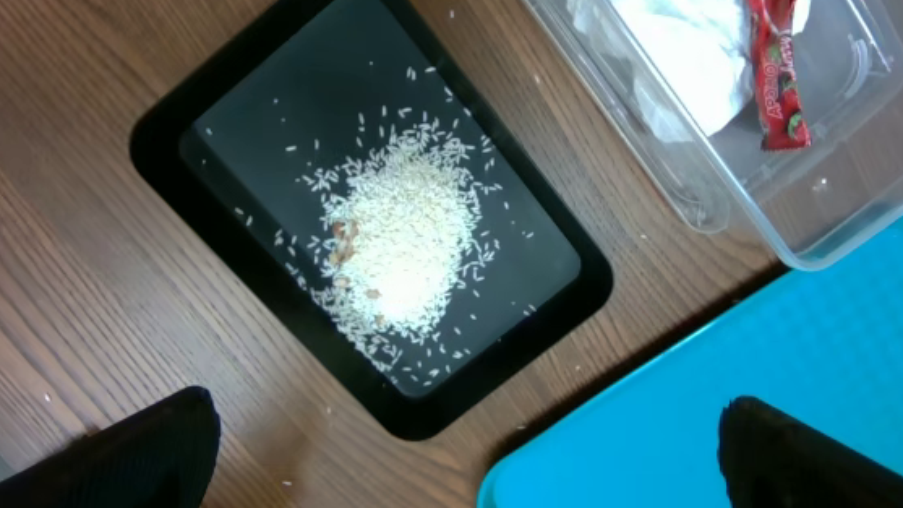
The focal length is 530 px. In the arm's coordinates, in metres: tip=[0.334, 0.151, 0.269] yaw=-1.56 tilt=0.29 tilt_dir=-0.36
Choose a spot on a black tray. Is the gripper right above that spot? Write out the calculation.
Black tray: at (281, 91)
Spot straight below the gripper: (429, 204)
Offset right in the picture ≈ -0.096 m
Offset up in the picture ≈ 0.073 m
Picture right, in the arm's axes = (cos(yaw), sin(yaw)) = (cos(-1.56), sin(-1.56)) = (0.011, -1.000)
Picture up, in the arm's axes = (-sin(yaw), cos(yaw)) = (1.000, 0.011)
Move = offset right · picture right + offset up · picture up = -0.096 · (0.011, -1.000) + 0.073 · (1.000, 0.011) = (0.072, 0.097) m
New position = tip + move = (0.334, 0.151) + (0.072, 0.097) = (0.406, 0.248) m
Length of the move = √(0.072² + 0.097²) = 0.121 m
Lined up (within 0.02 m)? 0.121 ≥ 0.02, so no
